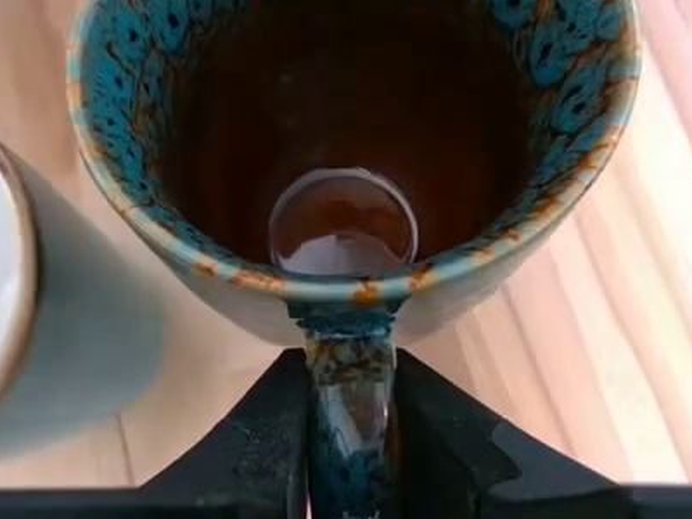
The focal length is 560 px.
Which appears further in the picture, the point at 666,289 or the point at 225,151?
the point at 666,289

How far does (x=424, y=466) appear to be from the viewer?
0.081 m

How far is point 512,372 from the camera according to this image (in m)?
0.225

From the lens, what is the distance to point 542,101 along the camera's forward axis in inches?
4.81

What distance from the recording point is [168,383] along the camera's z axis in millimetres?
225

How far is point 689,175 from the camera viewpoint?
0.243 meters

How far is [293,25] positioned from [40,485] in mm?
200

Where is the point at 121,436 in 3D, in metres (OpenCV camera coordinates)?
(-0.091, 0.072, 0.220)

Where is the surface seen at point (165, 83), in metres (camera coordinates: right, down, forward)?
(-0.042, -0.041, 0.129)

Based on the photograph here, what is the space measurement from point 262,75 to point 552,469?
4.95 inches

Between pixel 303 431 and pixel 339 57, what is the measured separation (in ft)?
0.362

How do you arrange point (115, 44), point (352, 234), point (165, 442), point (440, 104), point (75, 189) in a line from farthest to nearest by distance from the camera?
point (75, 189), point (165, 442), point (352, 234), point (440, 104), point (115, 44)

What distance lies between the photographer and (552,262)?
235 millimetres

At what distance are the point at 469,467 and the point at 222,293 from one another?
47 mm

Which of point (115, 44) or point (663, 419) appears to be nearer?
point (115, 44)

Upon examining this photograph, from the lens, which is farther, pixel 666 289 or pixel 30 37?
pixel 30 37

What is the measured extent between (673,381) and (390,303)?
0.190 meters

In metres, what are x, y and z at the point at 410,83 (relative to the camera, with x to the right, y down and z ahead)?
(0.017, -0.048, 0.157)

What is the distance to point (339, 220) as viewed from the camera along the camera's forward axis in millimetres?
191

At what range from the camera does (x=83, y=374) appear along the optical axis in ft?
0.500

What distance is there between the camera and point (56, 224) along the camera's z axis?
137 mm

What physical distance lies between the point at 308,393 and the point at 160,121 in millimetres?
76

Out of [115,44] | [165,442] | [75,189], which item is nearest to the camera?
[115,44]
